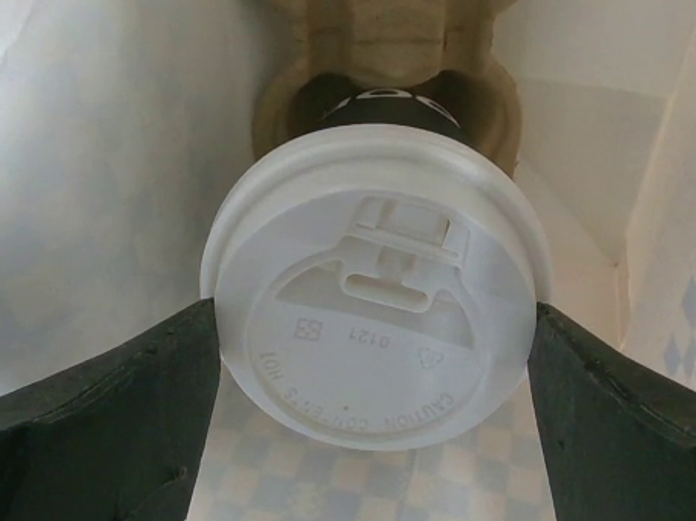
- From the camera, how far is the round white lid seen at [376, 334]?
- The round white lid seen at [376, 334] sits about 14.2 cm away.
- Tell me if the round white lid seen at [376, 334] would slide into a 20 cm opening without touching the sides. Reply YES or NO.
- YES.
